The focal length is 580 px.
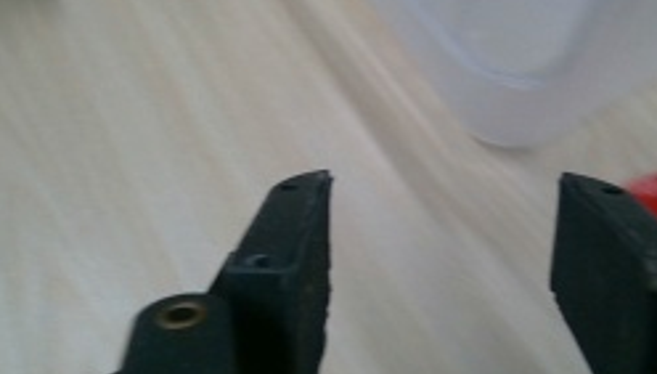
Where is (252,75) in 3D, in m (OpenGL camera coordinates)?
(-0.029, 0.044, -0.232)

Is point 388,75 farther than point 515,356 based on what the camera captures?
Yes

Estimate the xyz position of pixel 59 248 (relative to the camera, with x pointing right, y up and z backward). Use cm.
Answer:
(-9.2, -2.1, -20.9)

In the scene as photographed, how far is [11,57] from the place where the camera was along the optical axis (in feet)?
0.837

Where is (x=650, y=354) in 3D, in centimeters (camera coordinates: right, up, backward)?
(4.0, -2.1, -6.8)

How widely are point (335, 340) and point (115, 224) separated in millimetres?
89

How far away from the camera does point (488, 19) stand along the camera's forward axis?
22.8 centimetres

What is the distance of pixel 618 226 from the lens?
0.255 feet

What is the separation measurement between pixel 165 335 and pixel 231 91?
174mm

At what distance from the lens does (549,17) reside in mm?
224

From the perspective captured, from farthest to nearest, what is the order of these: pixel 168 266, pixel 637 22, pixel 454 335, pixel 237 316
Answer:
pixel 168 266
pixel 454 335
pixel 637 22
pixel 237 316

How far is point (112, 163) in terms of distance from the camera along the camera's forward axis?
0.222 meters

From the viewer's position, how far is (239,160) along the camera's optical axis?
0.215 meters

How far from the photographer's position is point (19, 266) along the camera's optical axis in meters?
0.207

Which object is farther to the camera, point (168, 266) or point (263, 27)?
point (263, 27)

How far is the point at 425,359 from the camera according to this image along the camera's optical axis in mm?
174

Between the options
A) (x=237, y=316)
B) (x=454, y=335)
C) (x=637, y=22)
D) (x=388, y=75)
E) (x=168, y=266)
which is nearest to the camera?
(x=237, y=316)

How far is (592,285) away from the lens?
8.4 cm

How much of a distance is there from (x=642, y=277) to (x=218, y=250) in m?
0.151

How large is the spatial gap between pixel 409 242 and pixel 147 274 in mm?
88

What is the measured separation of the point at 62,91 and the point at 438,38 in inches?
6.23

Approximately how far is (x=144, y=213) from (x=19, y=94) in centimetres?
8.4

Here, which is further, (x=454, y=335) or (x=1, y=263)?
(x=1, y=263)
